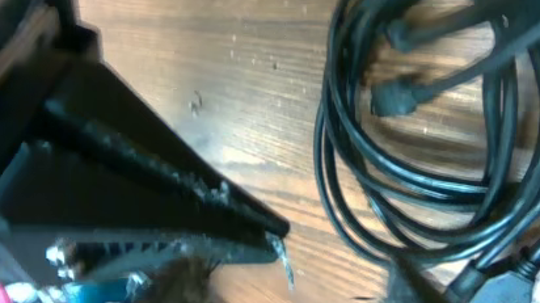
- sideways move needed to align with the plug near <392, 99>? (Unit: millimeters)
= 34 to the right
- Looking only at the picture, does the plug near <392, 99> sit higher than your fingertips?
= yes
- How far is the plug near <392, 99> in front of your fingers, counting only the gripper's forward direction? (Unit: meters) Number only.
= 0.078
